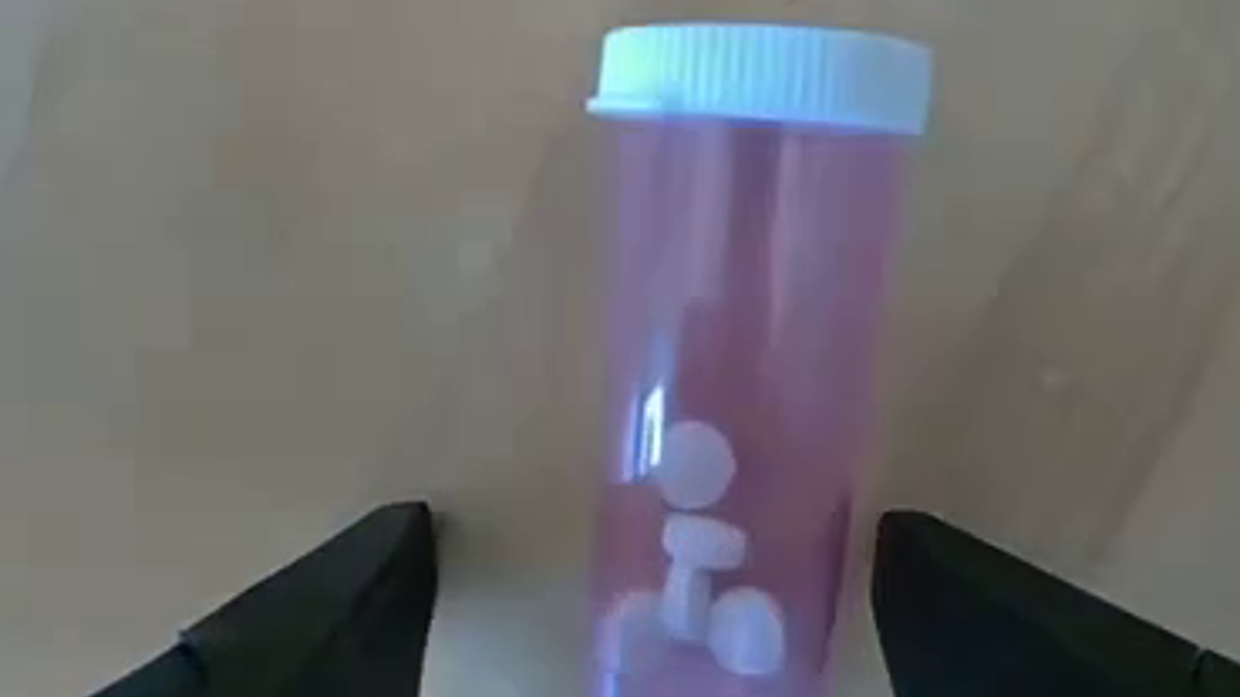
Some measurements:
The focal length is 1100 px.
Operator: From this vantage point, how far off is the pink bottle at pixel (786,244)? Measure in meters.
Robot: roughly 0.103 meters
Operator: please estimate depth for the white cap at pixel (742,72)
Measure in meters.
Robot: roughly 0.093 meters
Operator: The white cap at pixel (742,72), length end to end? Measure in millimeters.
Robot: roughly 30 millimeters
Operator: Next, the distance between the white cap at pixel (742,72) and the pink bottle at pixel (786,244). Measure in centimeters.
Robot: roughly 1.8 centimeters
